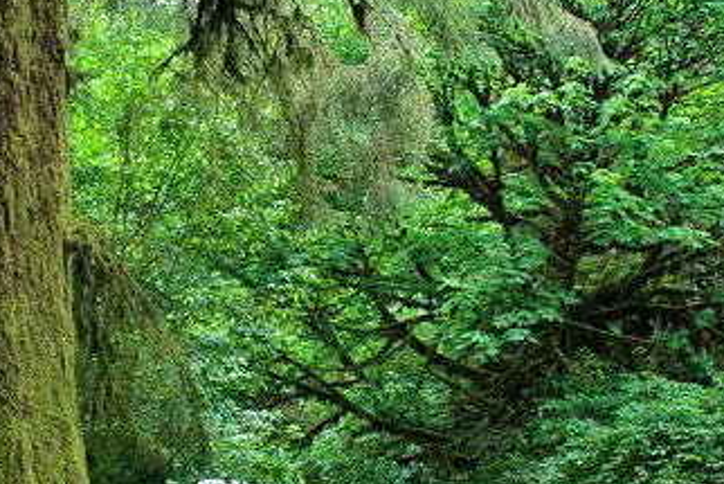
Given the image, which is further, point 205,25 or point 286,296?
point 286,296

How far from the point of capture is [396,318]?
23609 millimetres

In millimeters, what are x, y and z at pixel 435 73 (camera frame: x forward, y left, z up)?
(21592, -1124, 2607)

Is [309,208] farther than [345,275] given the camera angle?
No

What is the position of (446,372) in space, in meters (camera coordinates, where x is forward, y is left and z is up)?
(24.33, -1.48, -2.30)

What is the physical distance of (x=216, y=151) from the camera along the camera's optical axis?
17281 mm

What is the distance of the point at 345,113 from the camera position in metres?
13.8

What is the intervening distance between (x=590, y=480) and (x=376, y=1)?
31.6 feet

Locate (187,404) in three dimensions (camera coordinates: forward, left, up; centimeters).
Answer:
(1284, 164, -152)

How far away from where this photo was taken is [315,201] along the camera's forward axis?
14.3m

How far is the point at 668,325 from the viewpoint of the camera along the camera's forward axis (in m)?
23.8

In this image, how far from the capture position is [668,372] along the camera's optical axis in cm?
2316

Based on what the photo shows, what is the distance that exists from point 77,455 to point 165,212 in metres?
8.56

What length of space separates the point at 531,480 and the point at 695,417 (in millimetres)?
2749

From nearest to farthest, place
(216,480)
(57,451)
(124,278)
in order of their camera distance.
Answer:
(57,451)
(124,278)
(216,480)

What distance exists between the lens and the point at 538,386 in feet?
76.6

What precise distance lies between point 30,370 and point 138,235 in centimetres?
770

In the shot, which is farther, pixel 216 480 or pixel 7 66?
pixel 216 480

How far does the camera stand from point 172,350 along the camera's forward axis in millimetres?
12375

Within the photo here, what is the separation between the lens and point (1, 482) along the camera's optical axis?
31.4 ft

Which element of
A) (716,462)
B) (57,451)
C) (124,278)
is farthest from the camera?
(716,462)

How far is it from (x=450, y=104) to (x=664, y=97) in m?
3.74

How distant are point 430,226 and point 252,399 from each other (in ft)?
13.7
